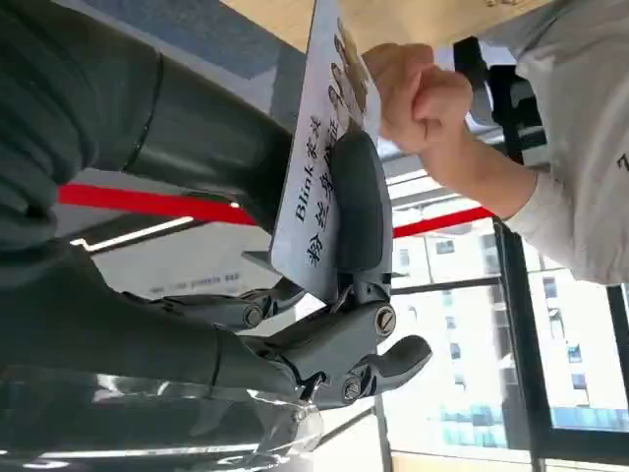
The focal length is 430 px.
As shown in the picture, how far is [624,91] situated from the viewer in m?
0.620

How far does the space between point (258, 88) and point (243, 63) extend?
0.824 ft

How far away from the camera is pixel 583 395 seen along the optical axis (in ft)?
9.546

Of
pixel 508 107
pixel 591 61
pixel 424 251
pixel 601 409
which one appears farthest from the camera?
pixel 424 251

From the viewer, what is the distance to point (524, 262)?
3.176 m

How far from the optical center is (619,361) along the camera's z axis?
2.767 m

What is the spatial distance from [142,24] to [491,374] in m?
3.383

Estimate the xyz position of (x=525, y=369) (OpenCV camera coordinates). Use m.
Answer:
(1.624, 1.027, 3.119)

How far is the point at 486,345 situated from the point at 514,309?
461 mm

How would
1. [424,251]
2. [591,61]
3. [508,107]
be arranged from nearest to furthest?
[591,61], [508,107], [424,251]

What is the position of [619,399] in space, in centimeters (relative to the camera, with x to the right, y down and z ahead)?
(214.4, 115.3, 276.9)

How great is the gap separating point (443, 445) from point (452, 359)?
0.778 meters

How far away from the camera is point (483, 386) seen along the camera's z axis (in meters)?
3.460

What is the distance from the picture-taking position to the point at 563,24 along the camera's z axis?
2.345 ft

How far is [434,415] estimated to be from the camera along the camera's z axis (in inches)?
145.80

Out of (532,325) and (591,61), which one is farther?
(532,325)

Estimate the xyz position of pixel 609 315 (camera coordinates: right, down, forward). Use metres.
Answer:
(2.115, 0.567, 2.839)

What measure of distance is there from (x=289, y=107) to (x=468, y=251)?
8.824 ft

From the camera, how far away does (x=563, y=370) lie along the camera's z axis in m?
2.999

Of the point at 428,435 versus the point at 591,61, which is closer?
the point at 591,61

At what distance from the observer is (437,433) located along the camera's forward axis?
368.2cm

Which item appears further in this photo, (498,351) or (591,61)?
(498,351)

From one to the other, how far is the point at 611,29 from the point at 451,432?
3.678 m
